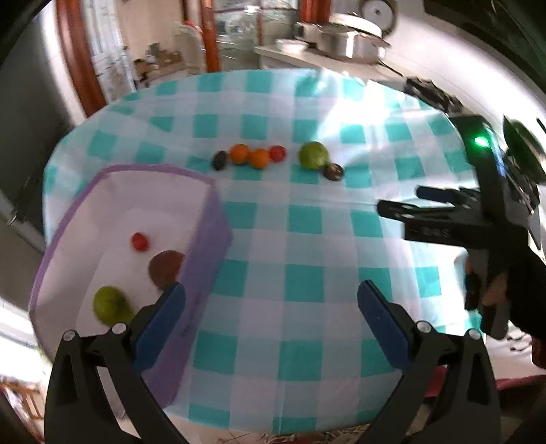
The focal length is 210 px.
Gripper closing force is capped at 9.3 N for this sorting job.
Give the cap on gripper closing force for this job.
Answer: 9.3 N
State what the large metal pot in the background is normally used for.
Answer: It is normally used for cooking food.
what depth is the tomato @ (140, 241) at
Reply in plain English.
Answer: Around 30.9 cm.
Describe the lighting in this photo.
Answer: The scene is brightly lit, with some very bright, washed-out areas near the edges.
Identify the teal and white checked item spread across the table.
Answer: It is a tablecloth.
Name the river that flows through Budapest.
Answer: The Danube
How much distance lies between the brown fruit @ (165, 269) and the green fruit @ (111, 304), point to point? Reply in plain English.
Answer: Looks like 10.7 cm.
